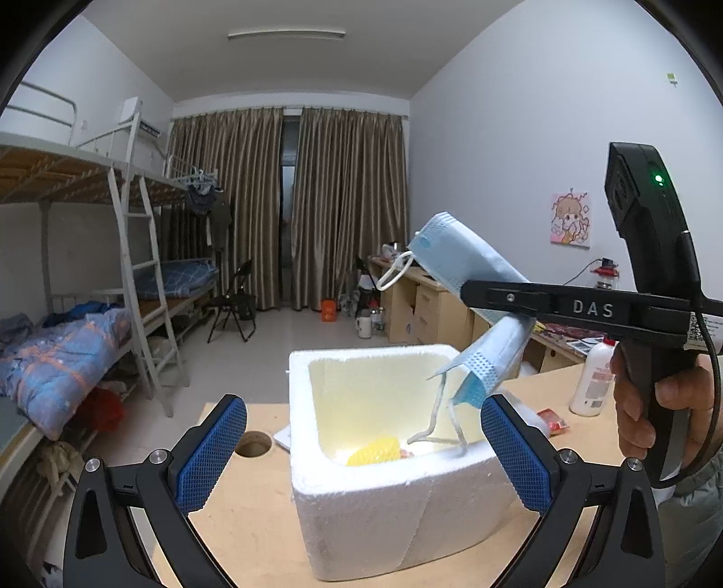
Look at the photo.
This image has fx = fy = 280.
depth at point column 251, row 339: 2535 mm
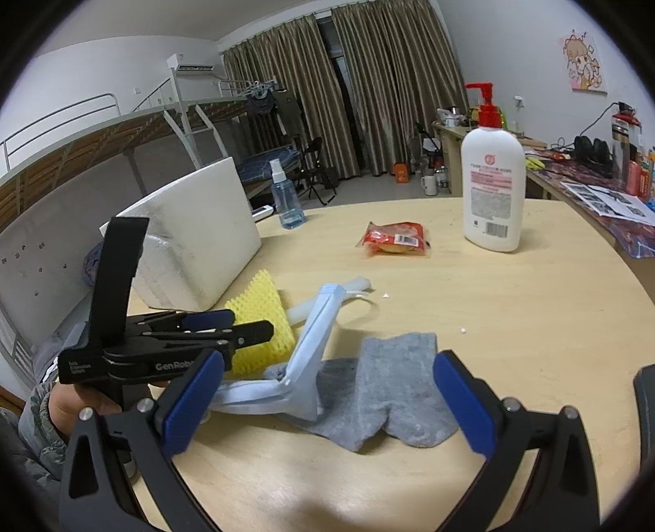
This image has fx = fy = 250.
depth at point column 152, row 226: 221 mm
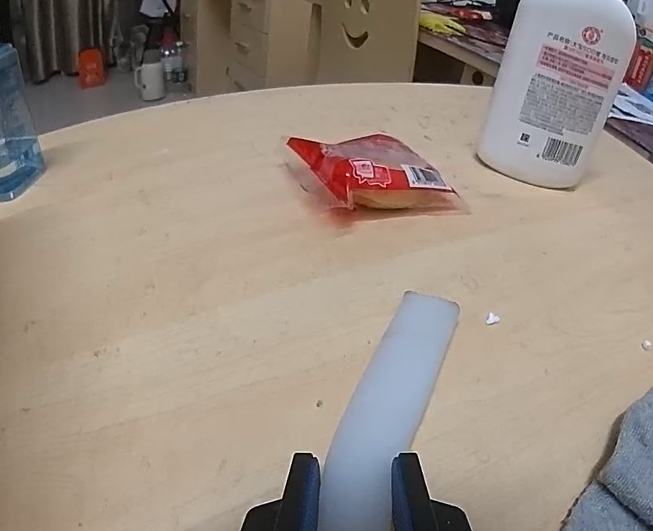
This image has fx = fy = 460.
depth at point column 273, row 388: 145 mm
